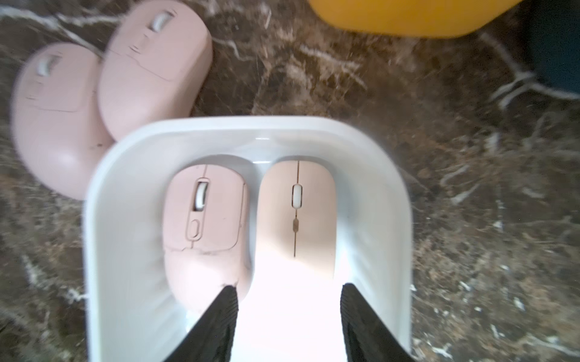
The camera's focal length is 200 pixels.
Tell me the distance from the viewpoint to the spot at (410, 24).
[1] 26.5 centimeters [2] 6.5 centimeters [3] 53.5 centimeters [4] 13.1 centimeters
4

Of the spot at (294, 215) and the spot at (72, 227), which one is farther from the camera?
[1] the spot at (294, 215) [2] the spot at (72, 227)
2

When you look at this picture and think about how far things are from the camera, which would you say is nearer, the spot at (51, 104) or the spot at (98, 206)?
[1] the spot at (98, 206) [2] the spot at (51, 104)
1

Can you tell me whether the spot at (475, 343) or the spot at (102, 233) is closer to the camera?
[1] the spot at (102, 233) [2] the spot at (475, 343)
1

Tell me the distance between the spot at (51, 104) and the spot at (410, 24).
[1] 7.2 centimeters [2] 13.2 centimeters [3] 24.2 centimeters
3

